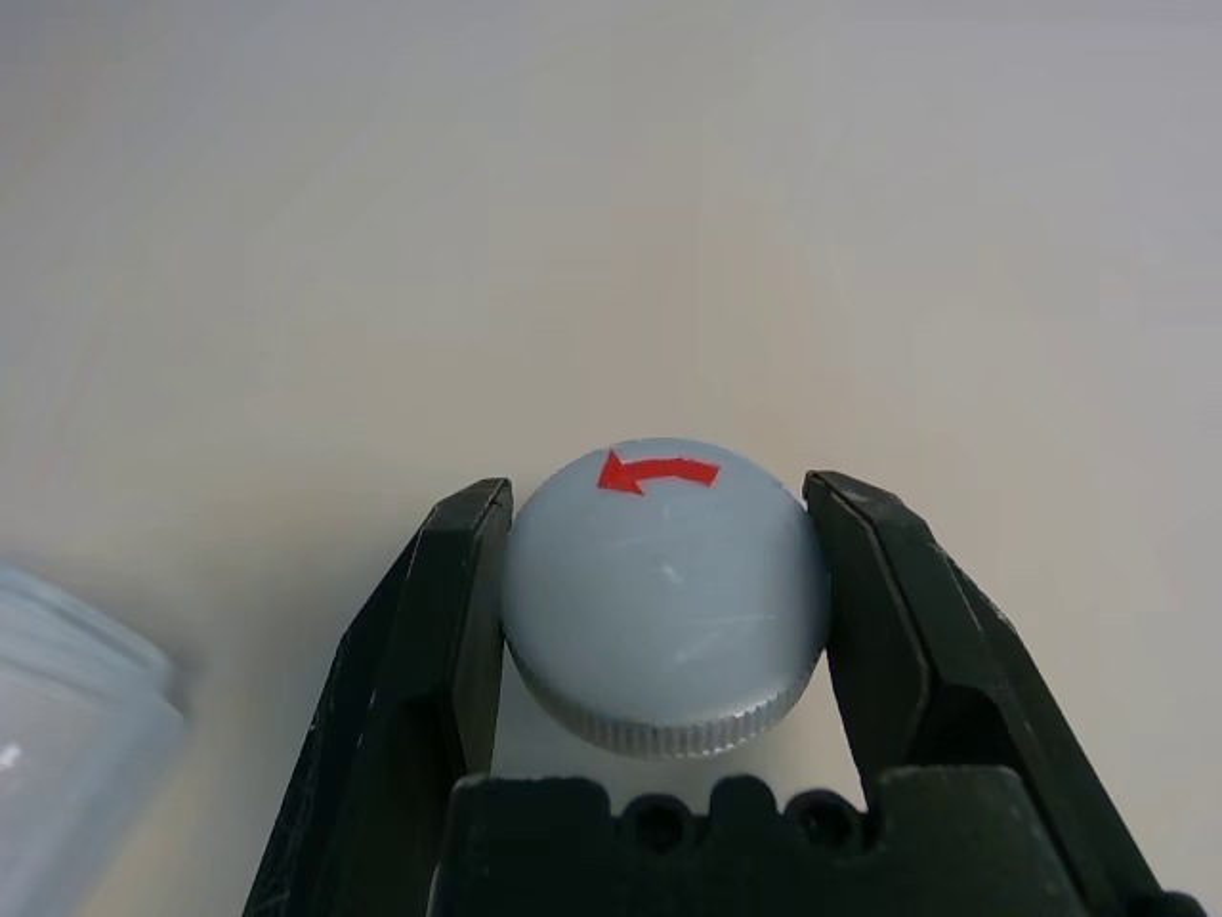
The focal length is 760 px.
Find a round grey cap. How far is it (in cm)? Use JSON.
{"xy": [663, 593], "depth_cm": 10.3}
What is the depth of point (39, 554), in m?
0.177
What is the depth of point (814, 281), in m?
0.214
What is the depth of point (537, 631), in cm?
10.6
